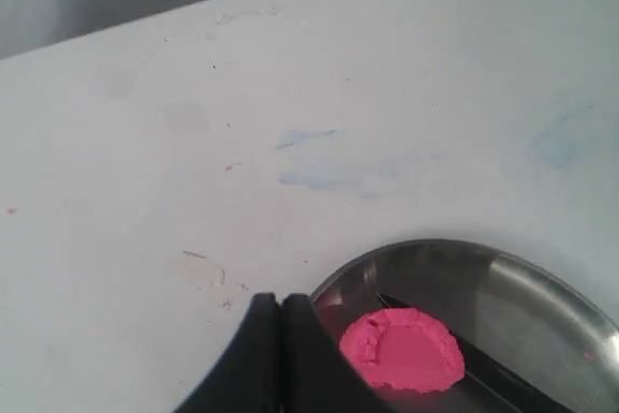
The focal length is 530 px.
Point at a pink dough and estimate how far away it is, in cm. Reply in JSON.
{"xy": [400, 349], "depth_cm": 30.3}
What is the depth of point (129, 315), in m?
0.317
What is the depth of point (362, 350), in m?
0.298
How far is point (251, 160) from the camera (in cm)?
39.8
